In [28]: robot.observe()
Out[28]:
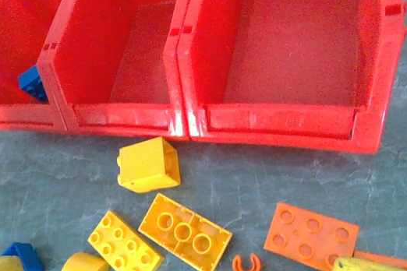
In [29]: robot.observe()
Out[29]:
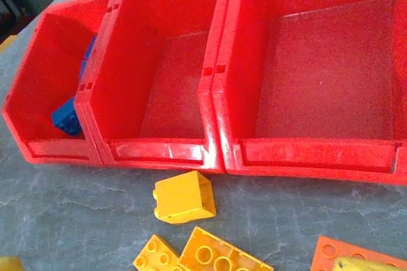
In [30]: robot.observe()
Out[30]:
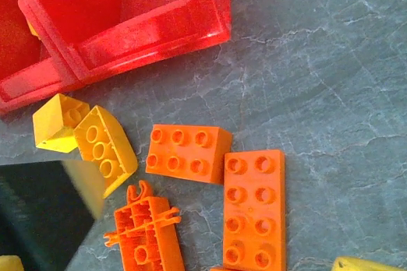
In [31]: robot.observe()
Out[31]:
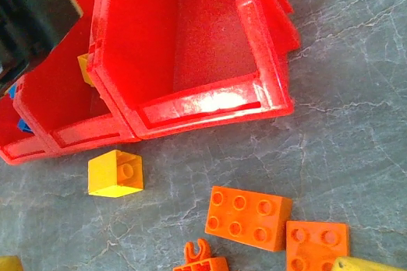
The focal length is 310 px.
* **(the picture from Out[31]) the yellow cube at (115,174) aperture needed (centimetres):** 4.9
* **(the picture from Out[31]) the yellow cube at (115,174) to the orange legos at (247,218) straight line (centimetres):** 11.7
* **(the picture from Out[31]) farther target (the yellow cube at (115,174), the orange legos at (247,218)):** yellow cube
